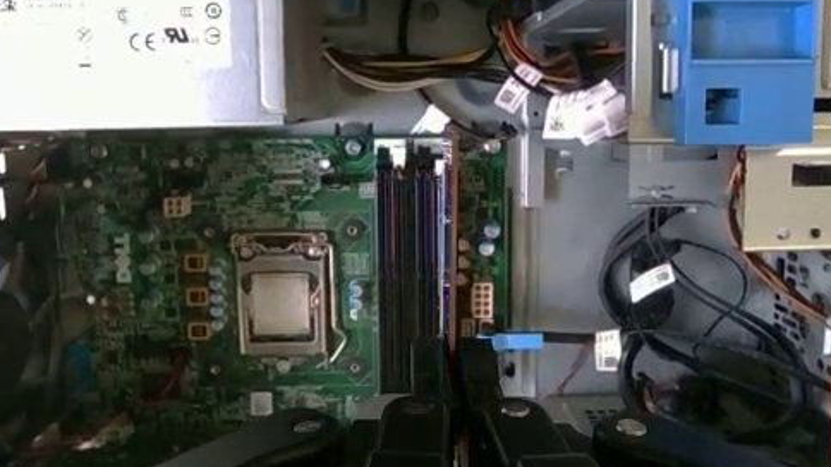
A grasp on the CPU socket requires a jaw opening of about 5 cm.
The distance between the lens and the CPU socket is 35 cm.
